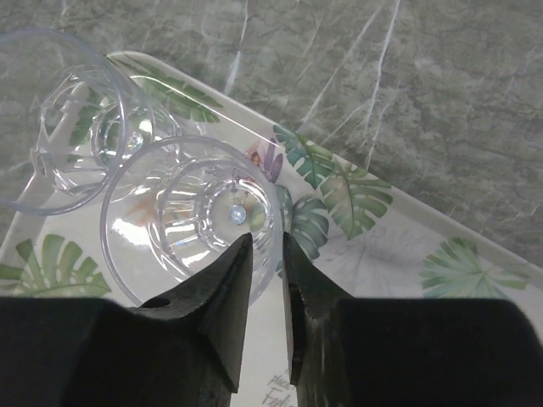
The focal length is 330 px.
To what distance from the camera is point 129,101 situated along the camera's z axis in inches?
9.19

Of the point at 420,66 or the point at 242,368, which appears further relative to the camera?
the point at 242,368

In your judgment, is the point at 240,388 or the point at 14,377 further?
the point at 240,388

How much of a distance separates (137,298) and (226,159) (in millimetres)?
123

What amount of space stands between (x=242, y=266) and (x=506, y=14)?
0.772 feet

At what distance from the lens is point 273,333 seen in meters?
0.242

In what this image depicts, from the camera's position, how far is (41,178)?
0.818ft

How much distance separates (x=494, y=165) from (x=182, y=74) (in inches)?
8.63

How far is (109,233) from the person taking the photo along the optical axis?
24.4cm

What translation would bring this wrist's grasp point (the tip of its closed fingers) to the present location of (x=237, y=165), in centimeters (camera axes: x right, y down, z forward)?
(-2.2, -4.3, 7.8)

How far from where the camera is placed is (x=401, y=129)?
22.8 cm

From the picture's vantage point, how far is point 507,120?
0.222 metres

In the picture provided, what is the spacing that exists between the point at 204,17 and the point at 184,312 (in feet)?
0.735

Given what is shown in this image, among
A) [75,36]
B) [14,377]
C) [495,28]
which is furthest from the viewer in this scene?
[75,36]

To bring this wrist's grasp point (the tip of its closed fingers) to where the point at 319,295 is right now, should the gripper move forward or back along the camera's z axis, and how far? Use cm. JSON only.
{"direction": "back", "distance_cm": 6.9}

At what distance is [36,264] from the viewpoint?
25.4 cm

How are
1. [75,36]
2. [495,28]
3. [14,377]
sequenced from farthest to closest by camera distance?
[75,36], [495,28], [14,377]

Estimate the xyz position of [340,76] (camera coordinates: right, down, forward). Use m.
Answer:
(0.043, -0.085, 0.227)

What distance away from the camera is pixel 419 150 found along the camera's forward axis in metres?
0.229

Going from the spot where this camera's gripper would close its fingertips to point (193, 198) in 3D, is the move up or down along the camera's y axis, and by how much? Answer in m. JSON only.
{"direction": "up", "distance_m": 0.020}

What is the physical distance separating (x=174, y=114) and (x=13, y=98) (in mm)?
126

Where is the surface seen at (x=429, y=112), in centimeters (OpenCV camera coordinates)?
(10.3, -6.1, 22.5)

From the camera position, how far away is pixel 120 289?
0.249 meters

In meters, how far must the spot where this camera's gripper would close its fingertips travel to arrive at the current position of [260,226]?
0.083

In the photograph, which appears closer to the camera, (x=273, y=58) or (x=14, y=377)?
(x=14, y=377)

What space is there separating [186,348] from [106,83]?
234mm

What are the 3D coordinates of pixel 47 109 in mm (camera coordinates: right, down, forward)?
(-171, -68, 245)
